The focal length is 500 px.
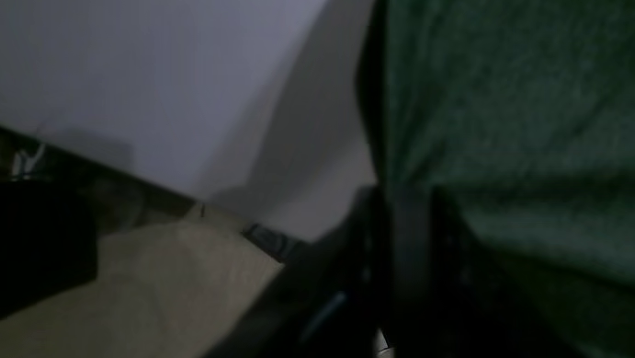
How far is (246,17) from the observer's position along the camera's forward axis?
0.557 ft

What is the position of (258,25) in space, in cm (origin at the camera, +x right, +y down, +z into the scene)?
(-1.7, -4.7, 17.0)

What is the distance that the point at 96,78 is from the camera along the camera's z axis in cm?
17.8

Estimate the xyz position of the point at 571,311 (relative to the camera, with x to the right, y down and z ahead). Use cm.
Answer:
(9.1, 4.7, 16.3)

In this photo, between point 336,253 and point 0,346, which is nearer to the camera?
point 336,253

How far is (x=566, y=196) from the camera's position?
15.6 centimetres

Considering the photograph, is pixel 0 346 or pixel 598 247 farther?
pixel 0 346

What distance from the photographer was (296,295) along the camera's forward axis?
80 millimetres

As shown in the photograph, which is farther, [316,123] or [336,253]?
[316,123]

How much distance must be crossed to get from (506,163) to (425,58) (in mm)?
42

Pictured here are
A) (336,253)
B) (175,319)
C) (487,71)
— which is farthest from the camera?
(175,319)

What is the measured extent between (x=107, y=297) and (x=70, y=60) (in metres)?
0.916

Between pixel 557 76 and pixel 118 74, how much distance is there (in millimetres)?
140

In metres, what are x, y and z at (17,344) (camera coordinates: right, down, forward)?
(-0.573, 0.325, 1.033)

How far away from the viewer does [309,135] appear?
172 millimetres

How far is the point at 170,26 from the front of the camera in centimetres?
17.3

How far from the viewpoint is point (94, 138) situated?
18.1 cm

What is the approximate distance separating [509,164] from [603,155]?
0.105ft

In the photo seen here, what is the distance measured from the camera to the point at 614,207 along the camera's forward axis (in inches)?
6.12

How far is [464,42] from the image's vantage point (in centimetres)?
15.6

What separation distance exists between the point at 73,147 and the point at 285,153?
0.070 meters

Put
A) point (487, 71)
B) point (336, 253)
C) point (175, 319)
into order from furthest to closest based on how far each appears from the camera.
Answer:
point (175, 319) → point (487, 71) → point (336, 253)

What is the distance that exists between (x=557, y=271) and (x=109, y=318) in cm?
99.7
